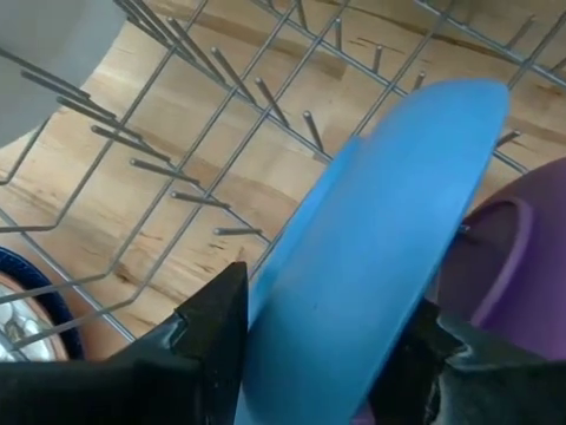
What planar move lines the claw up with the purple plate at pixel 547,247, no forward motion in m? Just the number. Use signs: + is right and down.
[0.082, -0.001]
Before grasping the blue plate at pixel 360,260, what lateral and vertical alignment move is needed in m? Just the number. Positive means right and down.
[0.012, -0.014]
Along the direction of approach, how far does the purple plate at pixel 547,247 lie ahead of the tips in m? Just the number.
0.016
